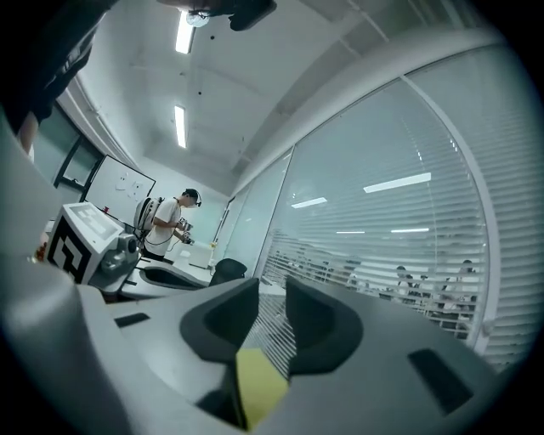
Is the spot at pixel (284, 211) more than 200 cm from where the picture was taken? Reply YES or NO. NO
What distance is the spot at pixel (250, 261) from the camera at (centimeters)? ~99.3 cm
How far into the scene is the person at (171, 223), counting from the camera (centimeters)? ~123.8 cm
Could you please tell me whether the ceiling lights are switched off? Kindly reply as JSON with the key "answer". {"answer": "no"}
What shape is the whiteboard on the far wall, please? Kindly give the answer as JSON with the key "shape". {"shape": "rectangular"}
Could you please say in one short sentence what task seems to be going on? A person in a white top seems to be standing and working with some equipment held in front of them.
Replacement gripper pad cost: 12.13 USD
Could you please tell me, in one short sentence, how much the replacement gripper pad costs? The replacement gripper pad costs 12.13 USD.
